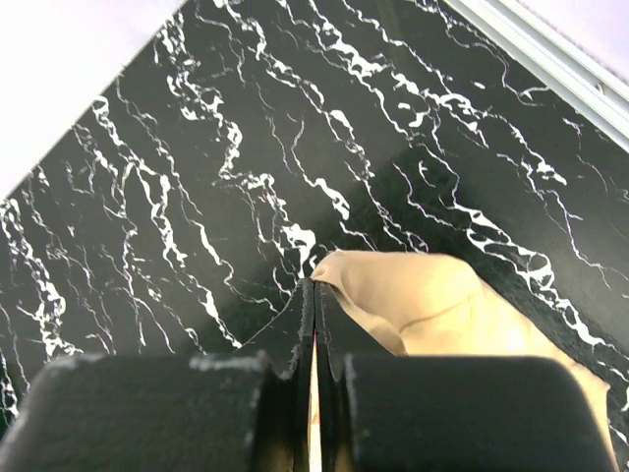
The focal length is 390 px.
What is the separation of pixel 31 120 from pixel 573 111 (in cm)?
61.8

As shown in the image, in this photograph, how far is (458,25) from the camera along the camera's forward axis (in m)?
0.36

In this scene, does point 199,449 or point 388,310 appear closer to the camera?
point 199,449

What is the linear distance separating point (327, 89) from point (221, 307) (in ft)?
0.84

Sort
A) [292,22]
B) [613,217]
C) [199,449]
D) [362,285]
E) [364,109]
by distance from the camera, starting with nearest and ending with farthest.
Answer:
[199,449]
[362,285]
[613,217]
[364,109]
[292,22]

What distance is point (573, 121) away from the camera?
32.0 cm

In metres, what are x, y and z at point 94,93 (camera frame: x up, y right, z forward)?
(0.200, -0.306, 0.521)

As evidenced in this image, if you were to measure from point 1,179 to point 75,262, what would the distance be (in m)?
0.18

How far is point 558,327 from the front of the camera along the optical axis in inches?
11.95

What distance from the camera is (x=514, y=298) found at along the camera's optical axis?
1.042 ft

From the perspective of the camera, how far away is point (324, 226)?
0.38 metres

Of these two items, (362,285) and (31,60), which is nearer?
(362,285)

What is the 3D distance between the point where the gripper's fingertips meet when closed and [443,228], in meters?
0.23

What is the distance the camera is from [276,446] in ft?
0.18

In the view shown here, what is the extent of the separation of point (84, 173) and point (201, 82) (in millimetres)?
207

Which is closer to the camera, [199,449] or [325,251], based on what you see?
[199,449]

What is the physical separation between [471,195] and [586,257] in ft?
0.33

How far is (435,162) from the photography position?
355 mm

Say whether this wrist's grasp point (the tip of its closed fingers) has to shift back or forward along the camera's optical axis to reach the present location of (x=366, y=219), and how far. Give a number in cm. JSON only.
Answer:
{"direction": "forward", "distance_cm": 22.1}

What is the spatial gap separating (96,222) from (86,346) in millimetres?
155

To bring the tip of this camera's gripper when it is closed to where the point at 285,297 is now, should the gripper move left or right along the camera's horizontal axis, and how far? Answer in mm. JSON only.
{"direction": "left", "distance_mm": 31}

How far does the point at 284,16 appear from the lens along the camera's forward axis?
436mm

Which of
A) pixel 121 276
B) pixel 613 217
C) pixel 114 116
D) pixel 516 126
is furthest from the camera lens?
pixel 114 116

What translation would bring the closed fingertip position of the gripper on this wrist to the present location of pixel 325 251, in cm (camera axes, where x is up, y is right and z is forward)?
(0.9, 0.9, 23.1)

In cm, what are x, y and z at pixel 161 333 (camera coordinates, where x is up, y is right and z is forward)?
(-10.6, -17.8, 43.4)

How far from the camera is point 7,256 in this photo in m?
0.54

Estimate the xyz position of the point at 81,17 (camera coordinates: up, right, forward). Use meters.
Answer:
(0.257, -0.274, 0.439)
